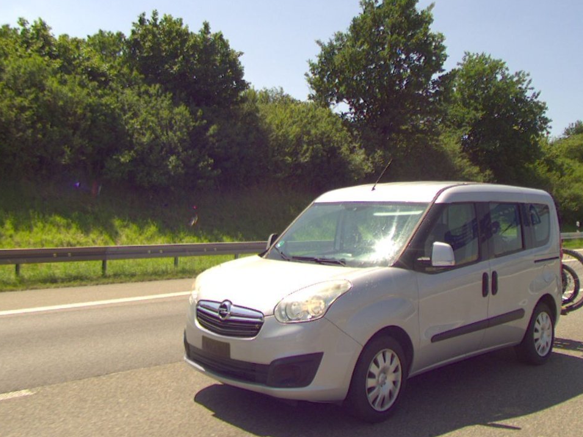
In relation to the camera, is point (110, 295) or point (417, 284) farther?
point (110, 295)

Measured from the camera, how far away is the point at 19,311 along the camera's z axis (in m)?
8.61

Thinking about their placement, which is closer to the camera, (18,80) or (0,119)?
(0,119)

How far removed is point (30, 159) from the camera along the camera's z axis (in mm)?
18435

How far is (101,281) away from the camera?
12.6 metres

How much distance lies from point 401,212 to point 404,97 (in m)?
28.8

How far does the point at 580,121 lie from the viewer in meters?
66.2

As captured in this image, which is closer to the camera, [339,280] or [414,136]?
[339,280]

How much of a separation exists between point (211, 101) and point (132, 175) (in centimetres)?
539

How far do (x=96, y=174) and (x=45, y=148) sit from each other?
2.08 meters

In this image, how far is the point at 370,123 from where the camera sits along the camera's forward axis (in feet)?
106

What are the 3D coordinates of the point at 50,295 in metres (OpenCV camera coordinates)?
(-4.28, 1.33, 10.46)

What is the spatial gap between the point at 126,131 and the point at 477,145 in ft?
89.2

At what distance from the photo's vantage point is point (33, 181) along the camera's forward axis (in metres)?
18.5

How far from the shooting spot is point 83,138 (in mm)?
19551

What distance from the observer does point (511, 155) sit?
40.7 metres

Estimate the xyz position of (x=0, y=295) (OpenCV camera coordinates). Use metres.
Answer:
(-5.24, 1.33, 10.49)

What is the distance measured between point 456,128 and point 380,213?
3642cm

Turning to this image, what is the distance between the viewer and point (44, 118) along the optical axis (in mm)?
19358

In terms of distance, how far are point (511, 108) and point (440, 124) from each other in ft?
16.5

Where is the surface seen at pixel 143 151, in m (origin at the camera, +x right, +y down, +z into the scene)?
(-5.40, -2.35, 21.59)

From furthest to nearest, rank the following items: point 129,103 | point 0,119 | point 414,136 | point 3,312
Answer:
point 414,136 → point 129,103 → point 0,119 → point 3,312

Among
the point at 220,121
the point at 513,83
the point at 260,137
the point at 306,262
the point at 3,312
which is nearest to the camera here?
the point at 306,262
